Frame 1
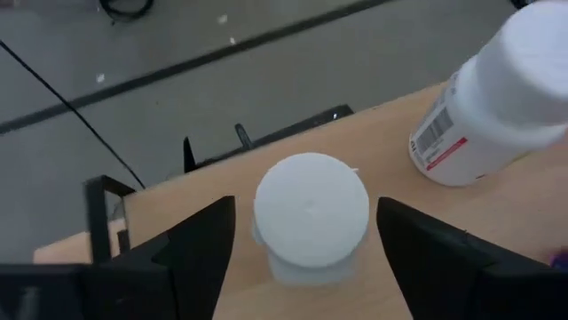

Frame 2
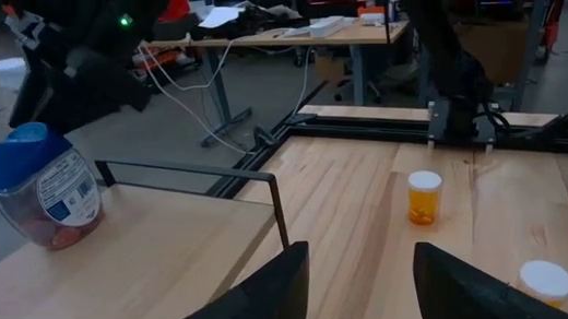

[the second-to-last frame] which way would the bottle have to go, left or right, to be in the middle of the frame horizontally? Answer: Left.
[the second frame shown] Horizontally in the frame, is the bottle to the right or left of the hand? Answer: Left.
